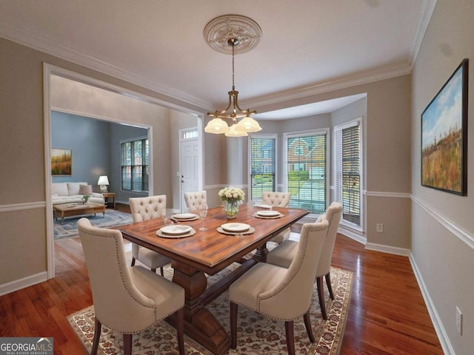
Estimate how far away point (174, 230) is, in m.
1.77
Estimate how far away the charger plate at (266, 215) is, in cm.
235.4
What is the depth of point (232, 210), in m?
2.30
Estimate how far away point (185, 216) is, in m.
2.35
